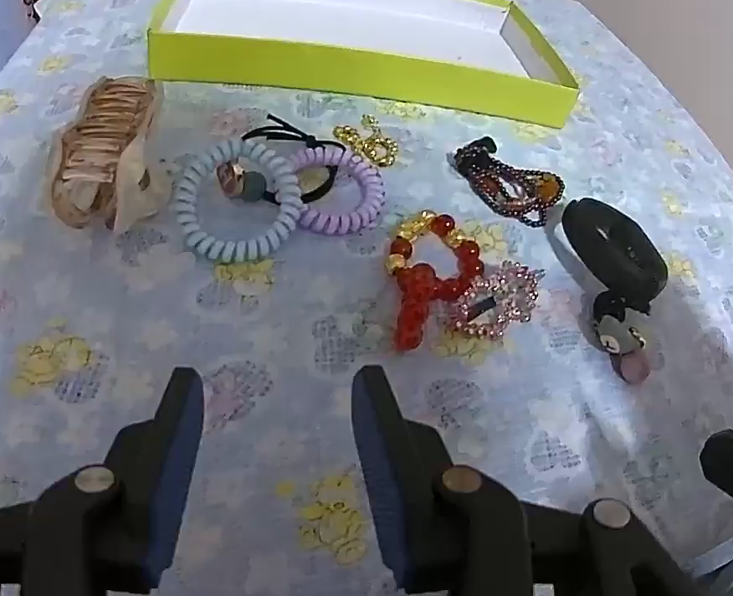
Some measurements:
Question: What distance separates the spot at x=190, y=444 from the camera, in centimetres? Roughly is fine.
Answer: I'd say 10 centimetres.

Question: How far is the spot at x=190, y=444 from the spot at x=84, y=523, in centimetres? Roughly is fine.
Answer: approx 3 centimetres

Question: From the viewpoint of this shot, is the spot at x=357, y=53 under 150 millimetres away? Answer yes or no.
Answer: no

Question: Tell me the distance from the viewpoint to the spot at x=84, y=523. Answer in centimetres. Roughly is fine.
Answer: 6 centimetres from the camera.

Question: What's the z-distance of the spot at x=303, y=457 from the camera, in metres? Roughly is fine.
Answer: Its depth is about 0.16 metres.

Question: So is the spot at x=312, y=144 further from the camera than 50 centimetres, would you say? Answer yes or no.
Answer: no

